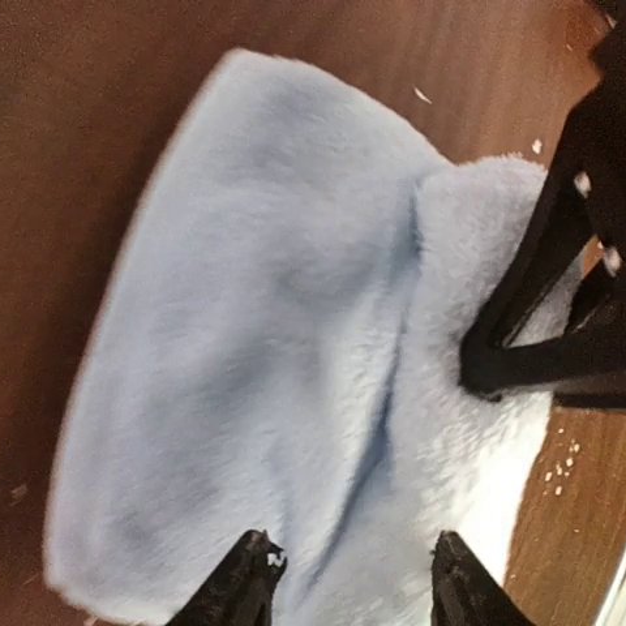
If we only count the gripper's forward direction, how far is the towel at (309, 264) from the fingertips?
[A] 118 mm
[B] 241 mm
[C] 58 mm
[C] 58 mm
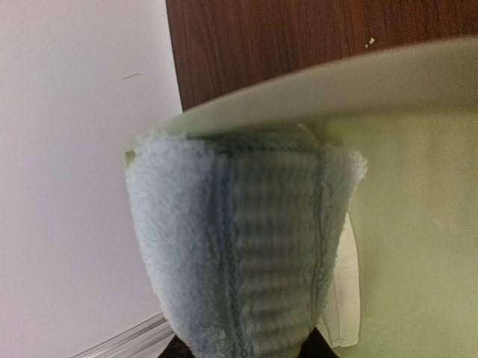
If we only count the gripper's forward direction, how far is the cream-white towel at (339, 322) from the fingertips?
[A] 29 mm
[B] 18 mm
[A] 29 mm
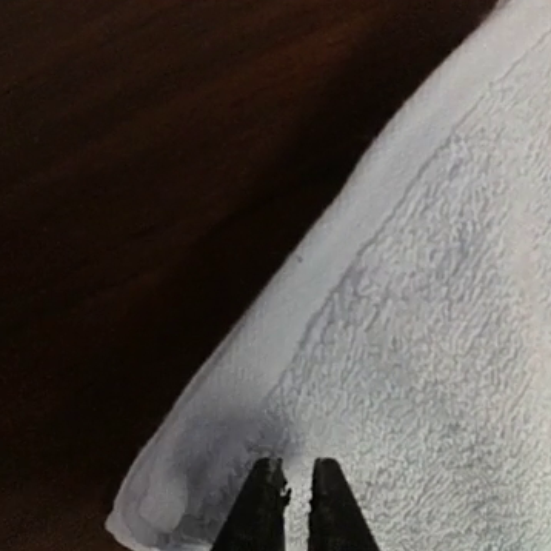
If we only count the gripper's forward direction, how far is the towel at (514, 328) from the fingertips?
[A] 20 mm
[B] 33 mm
[B] 33 mm
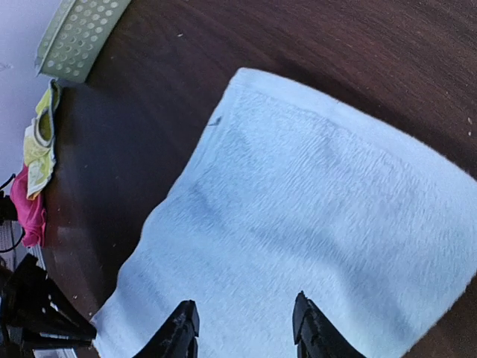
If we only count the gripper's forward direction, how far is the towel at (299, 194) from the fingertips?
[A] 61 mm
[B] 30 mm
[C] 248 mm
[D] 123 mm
[A] 61 mm
